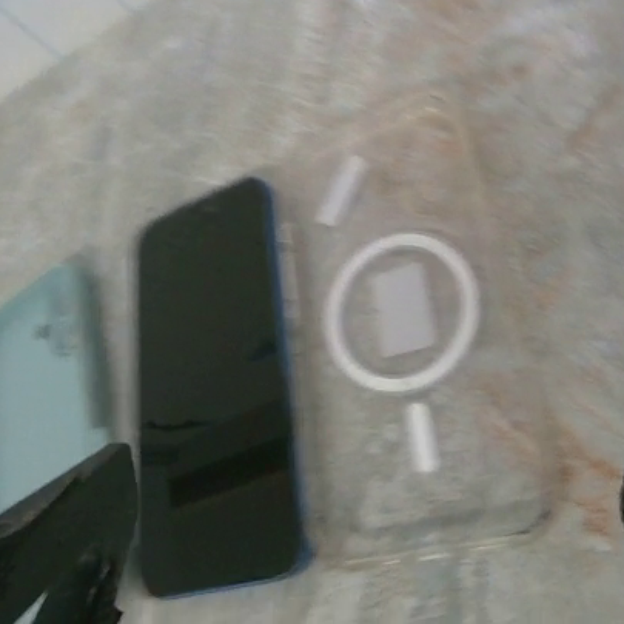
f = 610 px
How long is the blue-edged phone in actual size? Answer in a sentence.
The longest visible dimension of the blue-edged phone is 15 cm.
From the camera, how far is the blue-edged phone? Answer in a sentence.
The blue-edged phone is at a depth of 22 cm.
